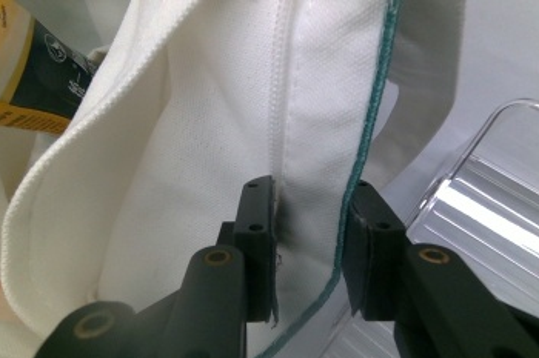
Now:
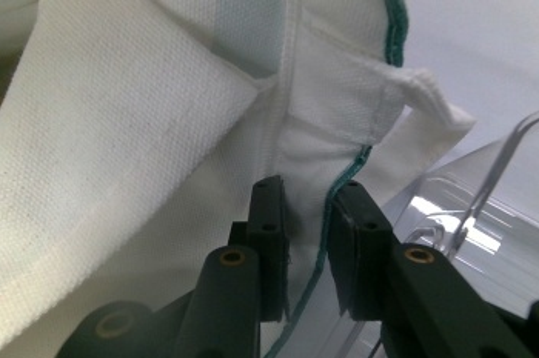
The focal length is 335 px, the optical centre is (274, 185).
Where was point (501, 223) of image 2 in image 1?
[510, 193]
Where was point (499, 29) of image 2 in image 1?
[523, 43]
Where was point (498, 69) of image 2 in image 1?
[518, 74]
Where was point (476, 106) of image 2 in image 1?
[498, 103]
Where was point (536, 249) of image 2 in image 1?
[537, 214]
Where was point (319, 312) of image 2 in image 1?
hidden
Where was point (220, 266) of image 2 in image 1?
on the gripper
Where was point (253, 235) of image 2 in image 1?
on the gripper
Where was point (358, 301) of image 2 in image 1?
on the gripper
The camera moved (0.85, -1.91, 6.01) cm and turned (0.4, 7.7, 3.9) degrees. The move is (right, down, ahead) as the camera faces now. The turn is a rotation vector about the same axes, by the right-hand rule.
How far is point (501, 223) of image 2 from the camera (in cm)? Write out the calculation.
Match in image 1: (510, 193)
Lens distortion: small
Corrected for the turn = (510, 193) rotated by (-0.4, -7.7, -3.9) degrees = (448, 181)
Parallax in x = 448 - 501 = -53 px
Pixels from centre = 448 - 274 = 174 px
Depth = (focal length · move right - pixels from centre · move ahead) / parallax = (335 · 0.85 - 174 · 6.01) / (-53) = (284.75 - 1045.74) / (-53) = -760.99 / (-53) = 14.4 cm
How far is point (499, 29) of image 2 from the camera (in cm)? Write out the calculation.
Match in image 1: (523, 43)
Lens distortion: small
Corrected for the turn = (523, 43) rotated by (-0.4, -7.7, -3.9) degrees = (450, 43)
Parallax in x = 450 - 499 = -49 px
Pixels from centre = 450 - 274 = 176 px
Depth = (focal length · move right - pixels from centre · move ahead) / parallax = (335 · 0.85 - 176 · 6.01) / (-49) = (284.75 - 1057.76) / (-49) = -773.01 / (-49) = 15.8 cm
